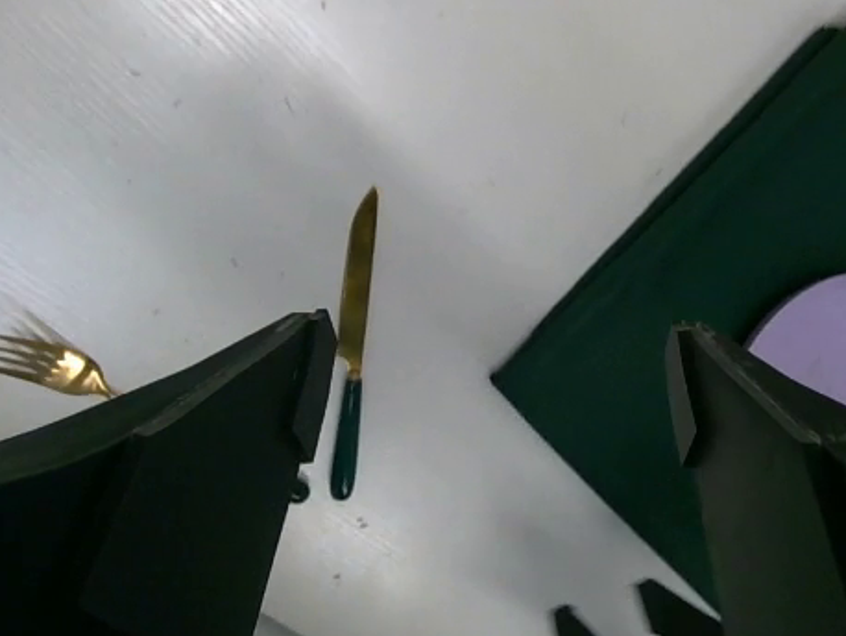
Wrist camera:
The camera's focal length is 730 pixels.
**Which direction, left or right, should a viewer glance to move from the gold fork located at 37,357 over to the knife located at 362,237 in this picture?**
right

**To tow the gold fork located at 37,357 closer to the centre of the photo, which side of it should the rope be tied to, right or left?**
right

